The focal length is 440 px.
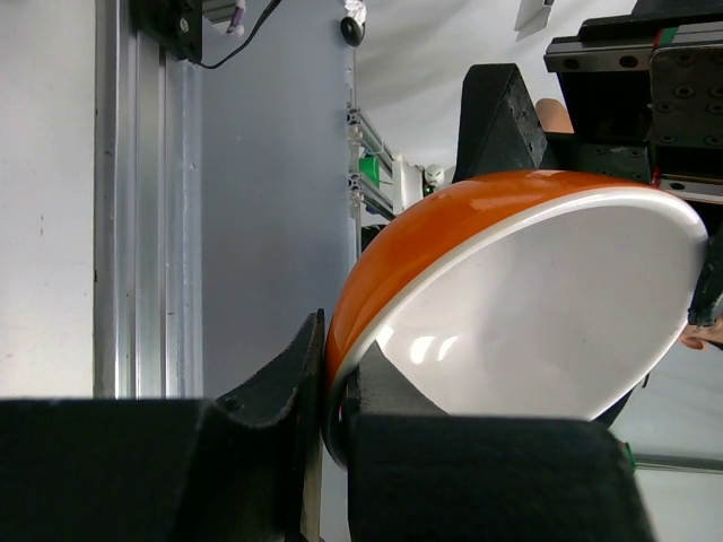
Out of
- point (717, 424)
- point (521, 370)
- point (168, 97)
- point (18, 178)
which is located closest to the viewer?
point (521, 370)

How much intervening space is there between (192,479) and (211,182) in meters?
0.39

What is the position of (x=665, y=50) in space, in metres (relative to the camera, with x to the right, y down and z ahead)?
(0.097, -0.071, 0.139)

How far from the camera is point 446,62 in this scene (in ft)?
4.20

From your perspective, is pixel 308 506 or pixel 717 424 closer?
pixel 308 506

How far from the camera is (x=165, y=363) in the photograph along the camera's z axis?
12.94 inches

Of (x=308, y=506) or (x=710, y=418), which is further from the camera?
(x=710, y=418)

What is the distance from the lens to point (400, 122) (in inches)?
61.17

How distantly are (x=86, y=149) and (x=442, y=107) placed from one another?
4.479ft

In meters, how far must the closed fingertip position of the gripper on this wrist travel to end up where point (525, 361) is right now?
0.07

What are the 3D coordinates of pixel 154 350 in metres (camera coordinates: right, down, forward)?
(-0.149, 0.056, 0.319)

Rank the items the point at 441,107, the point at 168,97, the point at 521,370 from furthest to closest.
the point at 441,107, the point at 168,97, the point at 521,370

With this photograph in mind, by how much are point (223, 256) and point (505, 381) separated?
0.30 m

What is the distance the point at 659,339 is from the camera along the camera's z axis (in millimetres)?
141

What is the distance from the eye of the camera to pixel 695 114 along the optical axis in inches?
6.03

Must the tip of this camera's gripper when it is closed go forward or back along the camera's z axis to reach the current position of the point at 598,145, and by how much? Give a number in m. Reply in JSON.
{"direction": "forward", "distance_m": 0.043}

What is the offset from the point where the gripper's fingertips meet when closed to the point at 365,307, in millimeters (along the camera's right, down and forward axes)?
(7, -10, -51)

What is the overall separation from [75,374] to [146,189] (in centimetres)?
13.5

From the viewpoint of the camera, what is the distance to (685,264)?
0.12m

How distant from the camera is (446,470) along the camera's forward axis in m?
0.03

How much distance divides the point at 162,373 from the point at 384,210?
71.3 cm

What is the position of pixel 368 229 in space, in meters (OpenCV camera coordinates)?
(0.019, -0.092, 0.927)

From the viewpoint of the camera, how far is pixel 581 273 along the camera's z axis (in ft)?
0.49

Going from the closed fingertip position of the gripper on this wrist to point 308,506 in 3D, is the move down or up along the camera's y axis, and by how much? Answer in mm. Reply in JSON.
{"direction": "down", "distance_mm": 18}

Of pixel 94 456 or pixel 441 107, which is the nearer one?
pixel 94 456

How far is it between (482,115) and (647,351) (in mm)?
101

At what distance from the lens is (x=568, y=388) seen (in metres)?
0.16
